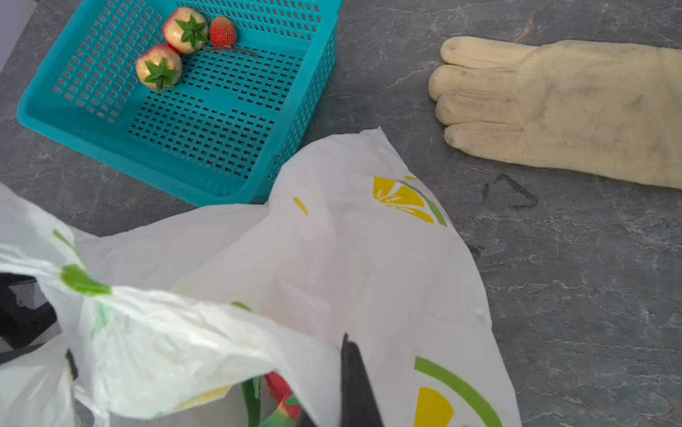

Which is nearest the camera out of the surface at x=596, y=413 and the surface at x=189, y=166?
The surface at x=596, y=413.
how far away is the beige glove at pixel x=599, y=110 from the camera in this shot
31.2 centimetres.
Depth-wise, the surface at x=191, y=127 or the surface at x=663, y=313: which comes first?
The surface at x=663, y=313.
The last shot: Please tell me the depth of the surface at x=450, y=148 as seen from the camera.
34.6 centimetres.
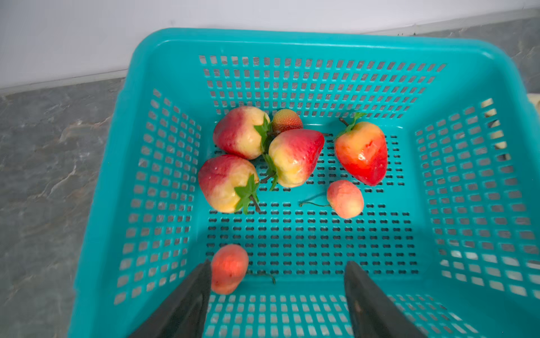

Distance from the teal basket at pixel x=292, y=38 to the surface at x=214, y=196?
16.2 centimetres.
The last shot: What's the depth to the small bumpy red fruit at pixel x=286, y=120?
23.2 centimetres.
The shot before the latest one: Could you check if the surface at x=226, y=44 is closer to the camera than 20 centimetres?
No.
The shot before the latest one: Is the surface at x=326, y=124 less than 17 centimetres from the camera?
No.
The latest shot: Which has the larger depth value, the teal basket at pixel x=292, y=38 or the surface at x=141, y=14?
The surface at x=141, y=14.
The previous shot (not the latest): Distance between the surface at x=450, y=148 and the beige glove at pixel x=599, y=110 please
13.9 centimetres.
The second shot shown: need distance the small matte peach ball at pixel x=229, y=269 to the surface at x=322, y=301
10.0 centimetres.
